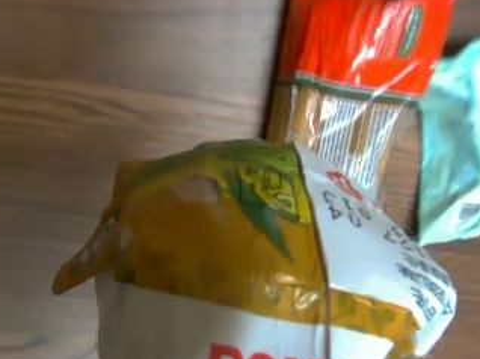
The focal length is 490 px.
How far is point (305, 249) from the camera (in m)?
0.062
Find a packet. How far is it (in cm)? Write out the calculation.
Pixel: (363, 47)
Opposite edges: (284, 40), (425, 84)
Span in the image = sqrt((425 - 284)**2 + (84 - 40)**2) = 148 px
True span ~ 8.0 cm
Distance from the camera = focal length * true span / span in the image = 490 * 8.0 / 148 = 26.5 cm
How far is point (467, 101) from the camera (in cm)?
27.4
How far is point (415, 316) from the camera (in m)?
0.067
